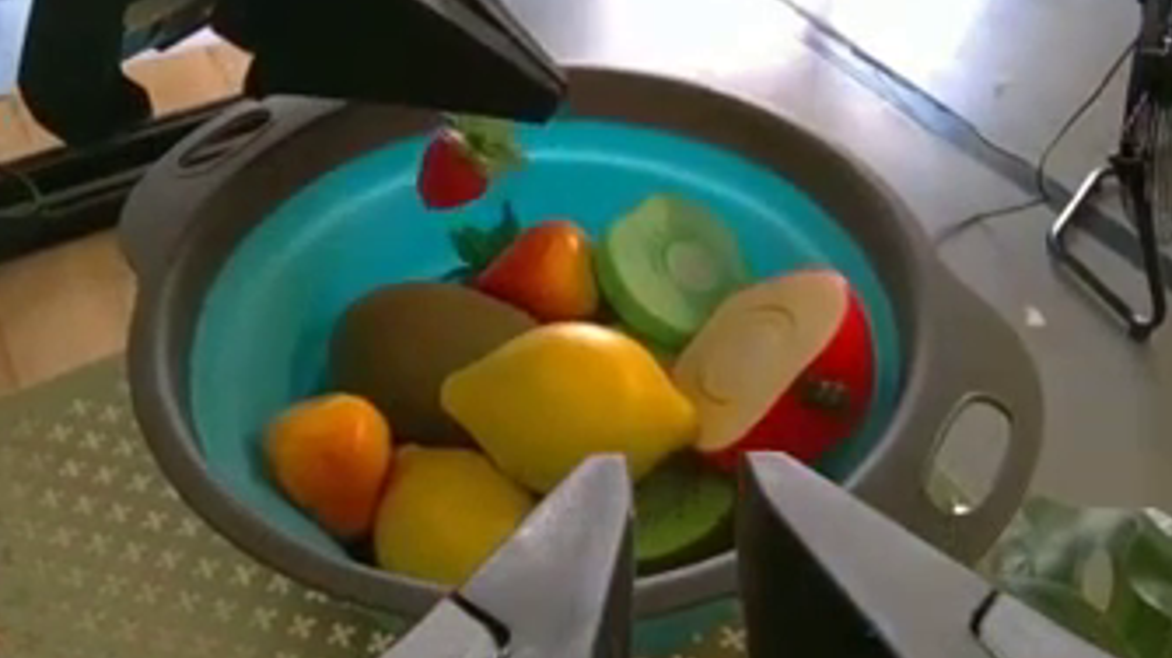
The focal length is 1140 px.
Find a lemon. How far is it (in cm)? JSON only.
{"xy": [565, 400], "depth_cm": 27.2}
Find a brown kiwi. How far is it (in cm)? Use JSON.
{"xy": [404, 344], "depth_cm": 31.0}
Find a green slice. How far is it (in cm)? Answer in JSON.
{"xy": [676, 260], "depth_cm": 32.8}
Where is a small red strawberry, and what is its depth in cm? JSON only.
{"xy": [460, 166], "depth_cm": 33.9}
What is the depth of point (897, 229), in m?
0.295
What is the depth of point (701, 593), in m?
0.214
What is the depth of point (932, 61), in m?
2.476
